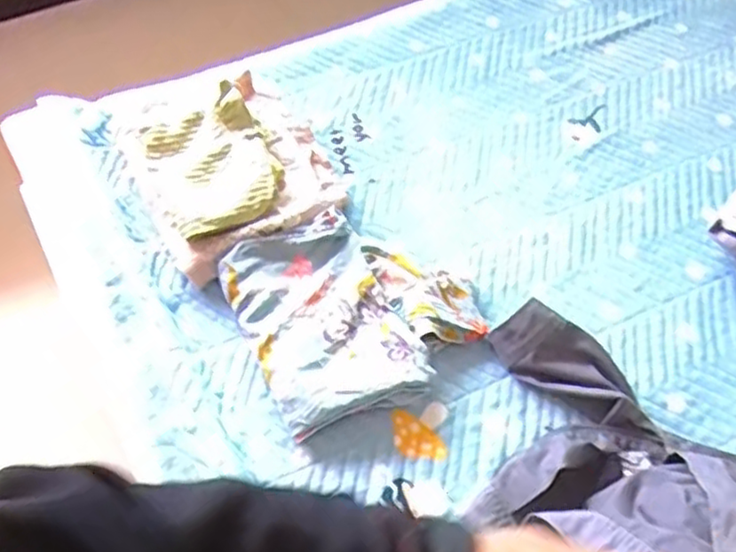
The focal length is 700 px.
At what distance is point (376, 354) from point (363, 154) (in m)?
0.36

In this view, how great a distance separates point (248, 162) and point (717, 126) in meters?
0.76

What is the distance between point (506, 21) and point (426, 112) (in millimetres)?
264

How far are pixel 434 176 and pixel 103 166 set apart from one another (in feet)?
1.58

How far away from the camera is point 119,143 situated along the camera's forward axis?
990 millimetres

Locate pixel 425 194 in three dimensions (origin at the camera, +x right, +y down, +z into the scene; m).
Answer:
(0.084, -0.119, 1.023)

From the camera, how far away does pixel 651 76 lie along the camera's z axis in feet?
3.94

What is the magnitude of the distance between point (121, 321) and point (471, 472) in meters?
0.46

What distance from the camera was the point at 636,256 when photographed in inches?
39.60

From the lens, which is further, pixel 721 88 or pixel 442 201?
pixel 721 88

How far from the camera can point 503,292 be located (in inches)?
37.69

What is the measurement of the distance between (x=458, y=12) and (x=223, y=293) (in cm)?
67.6

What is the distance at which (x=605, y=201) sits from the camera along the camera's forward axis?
105.0 centimetres

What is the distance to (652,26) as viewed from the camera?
4.167 feet

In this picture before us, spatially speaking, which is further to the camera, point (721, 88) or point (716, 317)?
point (721, 88)

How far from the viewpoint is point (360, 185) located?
1.02 m

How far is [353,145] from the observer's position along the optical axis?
1.06 meters

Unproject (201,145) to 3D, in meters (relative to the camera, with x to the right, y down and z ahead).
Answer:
(-0.224, -0.175, 0.928)

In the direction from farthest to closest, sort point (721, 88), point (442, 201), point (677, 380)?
1. point (721, 88)
2. point (442, 201)
3. point (677, 380)

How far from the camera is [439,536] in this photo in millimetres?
313

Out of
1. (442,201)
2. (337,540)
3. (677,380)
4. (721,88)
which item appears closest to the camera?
(337,540)

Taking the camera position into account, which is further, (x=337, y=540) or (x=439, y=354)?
(x=439, y=354)

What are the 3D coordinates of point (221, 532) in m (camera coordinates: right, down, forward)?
(-0.058, 0.102, 0.275)
